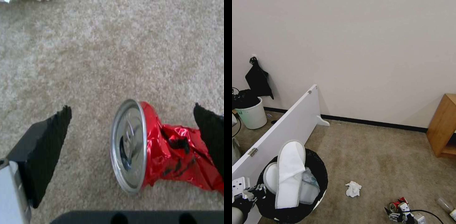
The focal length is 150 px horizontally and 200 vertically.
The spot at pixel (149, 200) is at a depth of 131 mm.
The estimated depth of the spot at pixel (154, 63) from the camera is 197 mm.
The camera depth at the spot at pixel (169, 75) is 189 mm.
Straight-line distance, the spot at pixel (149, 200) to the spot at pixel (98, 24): 191 mm.
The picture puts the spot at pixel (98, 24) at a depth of 227 mm.
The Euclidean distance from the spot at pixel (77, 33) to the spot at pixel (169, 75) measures 133 mm.
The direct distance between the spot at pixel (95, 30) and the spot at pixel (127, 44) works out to 49 mm.
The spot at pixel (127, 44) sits 210 mm from the camera.
